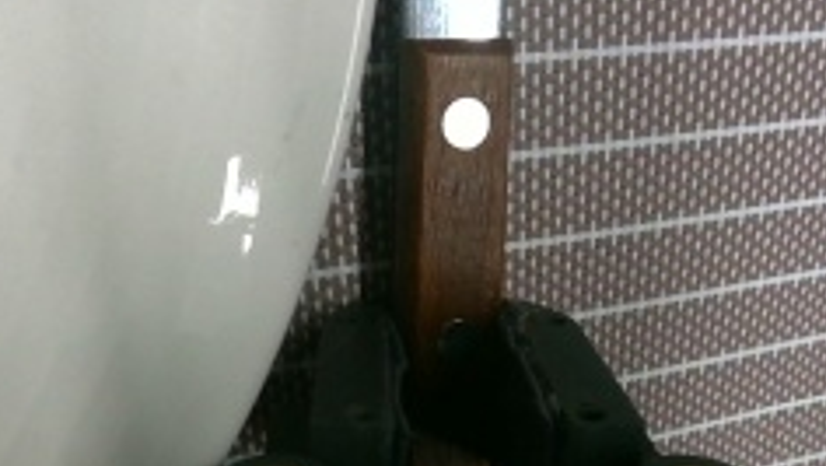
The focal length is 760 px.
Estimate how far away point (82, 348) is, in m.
0.06
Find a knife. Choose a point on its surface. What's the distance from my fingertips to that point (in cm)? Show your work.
Where the fingertips would meet: pixel (439, 376), depth ≈ 11.2 cm
Knife: pixel (456, 47), depth ≈ 7.9 cm
Ahead = object depth − fingertip depth = 7.9 − 11.2 = -3.3 cm
Right of the fingertips ≈ -0.1 cm
Down from the fingertips ≈ -3.6 cm
Distance = √(ahead² + right² + down²) = √((-3.3)² + (-0.1)² + (-3.6)²) = 4.9 cm
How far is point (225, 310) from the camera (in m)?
0.06
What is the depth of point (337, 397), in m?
0.07
